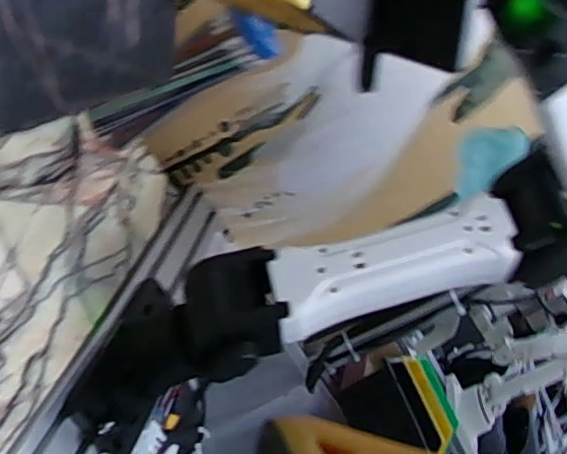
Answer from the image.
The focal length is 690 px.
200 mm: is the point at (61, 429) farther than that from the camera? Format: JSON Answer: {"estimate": true}
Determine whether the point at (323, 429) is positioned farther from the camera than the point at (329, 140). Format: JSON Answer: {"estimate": false}
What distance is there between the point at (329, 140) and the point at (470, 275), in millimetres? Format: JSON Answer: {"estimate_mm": 339}
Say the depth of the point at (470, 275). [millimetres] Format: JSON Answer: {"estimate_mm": 509}
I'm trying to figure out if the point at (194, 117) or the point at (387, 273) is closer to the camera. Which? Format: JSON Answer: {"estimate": "point at (387, 273)"}
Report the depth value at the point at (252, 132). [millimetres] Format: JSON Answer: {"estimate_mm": 804}
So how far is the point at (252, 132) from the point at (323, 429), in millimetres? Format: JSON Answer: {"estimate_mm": 727}
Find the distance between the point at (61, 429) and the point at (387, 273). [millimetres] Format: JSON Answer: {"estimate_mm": 265}
